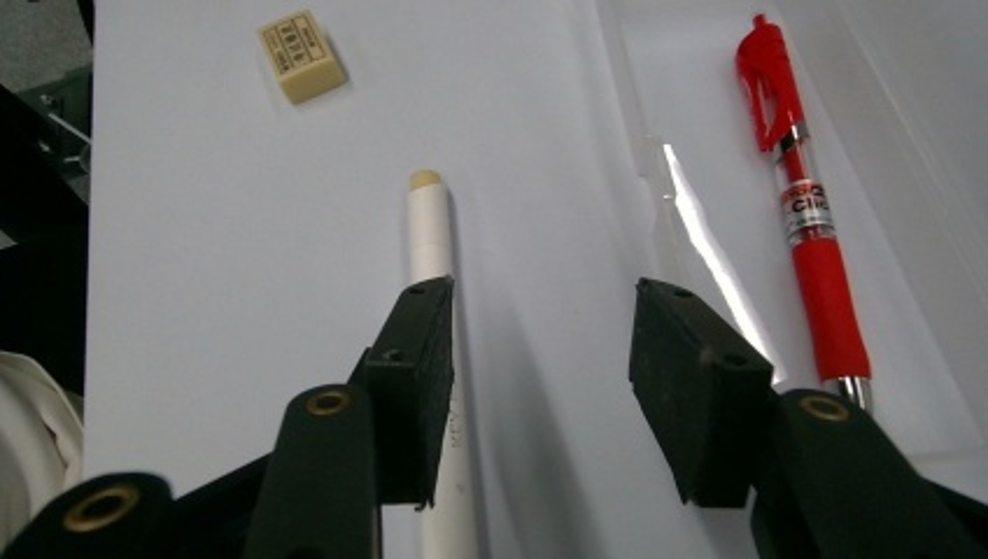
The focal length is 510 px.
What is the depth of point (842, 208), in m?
0.155
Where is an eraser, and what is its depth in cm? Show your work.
Position in the image: (301, 54)
Opposite edges: (273, 70), (330, 42)
Size in the image = √((330 - 273)² + (70 - 42)²) = 64 px
Actual size ≈ 2.3 cm
Distance = focal length · actual size / size in the image = 510 · 2.3 / 64 = 18.3 cm
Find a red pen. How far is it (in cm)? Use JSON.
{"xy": [809, 222], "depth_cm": 14.1}
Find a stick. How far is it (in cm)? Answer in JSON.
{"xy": [432, 236], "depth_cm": 15.2}
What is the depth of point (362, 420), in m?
0.063
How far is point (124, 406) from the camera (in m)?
0.149
